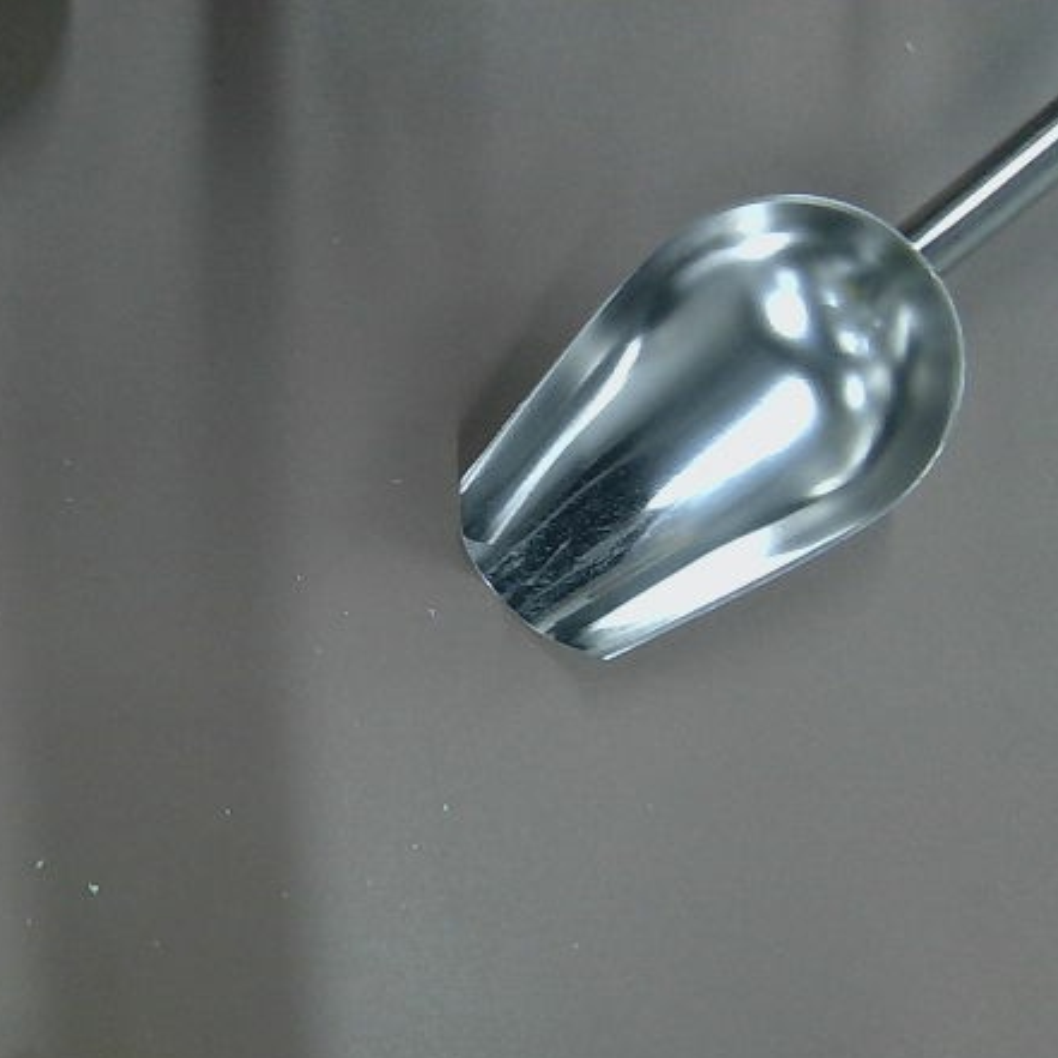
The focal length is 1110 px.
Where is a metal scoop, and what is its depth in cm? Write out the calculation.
Pixel: (713, 418)
Endpoints: (749, 201), (906, 493)
Size in pixels = sqrt((906 - 749)**2 + (493 - 201)**2) = 332 px
Actual size ~ 9.4 cm
Depth = focal length * actual size / size in pixels = 1110 * 9.4 / 332 = 31.4 cm
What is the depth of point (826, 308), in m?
0.315
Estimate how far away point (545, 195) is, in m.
0.344
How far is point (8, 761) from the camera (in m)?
0.363
